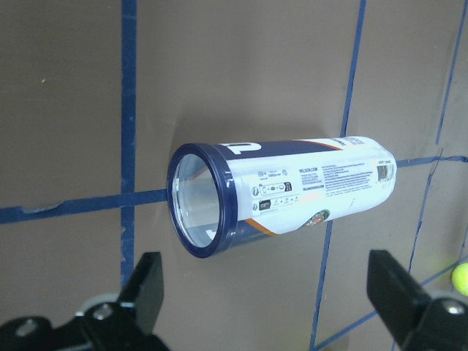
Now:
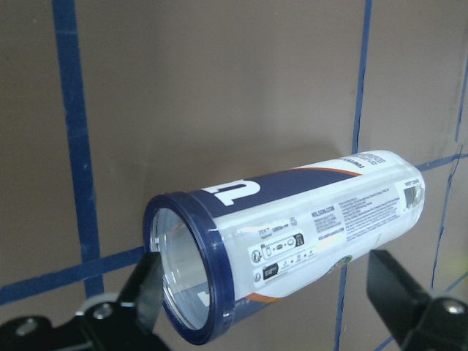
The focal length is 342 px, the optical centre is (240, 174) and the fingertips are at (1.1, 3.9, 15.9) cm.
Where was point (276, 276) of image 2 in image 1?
[268, 209]
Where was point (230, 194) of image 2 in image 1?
[239, 148]
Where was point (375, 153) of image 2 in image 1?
[357, 137]
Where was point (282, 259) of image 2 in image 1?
[274, 198]
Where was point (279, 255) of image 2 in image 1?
[272, 194]
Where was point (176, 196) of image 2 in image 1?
[199, 144]
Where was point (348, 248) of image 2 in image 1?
[326, 203]
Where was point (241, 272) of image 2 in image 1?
[243, 200]
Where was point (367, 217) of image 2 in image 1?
[343, 181]
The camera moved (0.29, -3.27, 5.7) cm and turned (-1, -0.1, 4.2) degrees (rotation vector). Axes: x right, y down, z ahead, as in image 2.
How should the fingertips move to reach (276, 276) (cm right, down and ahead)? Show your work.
Match in image 1: (268, 209)
Lens distortion: small
Without the rotation = (268, 209) rotated by (1, 0.1, -4.2) degrees = (271, 201)
Disparity in y = 201 − 276 = -75 px
Pixels from centre = 201 − 174 = 27 px
Depth = (focal length × move down − pixels from centre × move ahead) ÷ disparity = (342 × (-3.27) − 27 × 5.7) ÷ (-75) = (-1118.34 − 153.9) ÷ (-75) = -1272.24 ÷ (-75) = 17.0 cm
Right of the camera = (x − centre x) × depth ÷ focal length = (276 − 240) × 17.0 ÷ 342 = 1.8 cm
Down from the camera = (y − centre y) × depth ÷ focal length = (276 − 174) × 17.0 ÷ 342 = 5.1 cm
Offset = (right, down, depth) − fingertips = (1.8, 5.1, 17.0) − (1.1, 3.9, 15.9) = (0.7, 1.2, 1.1) cm
Between the fingers? maybe
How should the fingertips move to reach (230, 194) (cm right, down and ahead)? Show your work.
Match in image 1: (239, 148)
Lens distortion: small
Without the rotation = (239, 148) rotated by (1, 0.1, -4.2) degrees = (237, 142)
Disparity in y = 142 − 194 = -52 px
Pixels from centre = 142 − 174 = -32 px
Depth = (focal length × move down − pixels from centre × move ahead) ÷ disparity = (342 × (-3.27) − (-32) × 5.7) ÷ (-52) = (-1118.34 − (-182.4)) ÷ (-52) = -935.94 ÷ (-52) = 18.0 cm
Right of the camera = (x − centre x) × depth ÷ focal length = (230 − 240) × 18.0 ÷ 342 = -0.5 cm
Down from the camera = (y − centre y) × depth ÷ focal length = (194 − 174) × 18.0 ÷ 342 = 1.1 cm
Offset = (right, down, depth) − fingertips = (-0.5, 1.1, 18.0) − (1.1, 3.9, 15.9) = (-1.6, -2.8, 2.1) cm
Between the fingers? no
